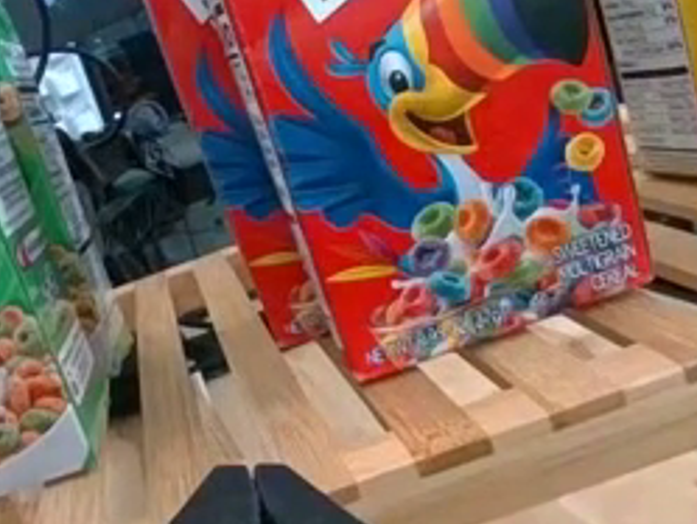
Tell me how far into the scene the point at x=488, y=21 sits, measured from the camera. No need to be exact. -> The point at x=488, y=21 sits about 21 centimeters away.
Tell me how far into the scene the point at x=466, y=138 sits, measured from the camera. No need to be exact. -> The point at x=466, y=138 sits about 21 centimeters away.
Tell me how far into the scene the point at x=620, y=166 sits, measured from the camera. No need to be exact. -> The point at x=620, y=166 sits about 22 centimeters away.
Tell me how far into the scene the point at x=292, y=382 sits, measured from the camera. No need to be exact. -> The point at x=292, y=382 sits about 24 centimeters away.
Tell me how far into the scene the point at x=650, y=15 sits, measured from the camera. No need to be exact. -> The point at x=650, y=15 sits about 28 centimeters away.
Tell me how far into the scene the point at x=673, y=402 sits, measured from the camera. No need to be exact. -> The point at x=673, y=402 sits about 19 centimeters away.
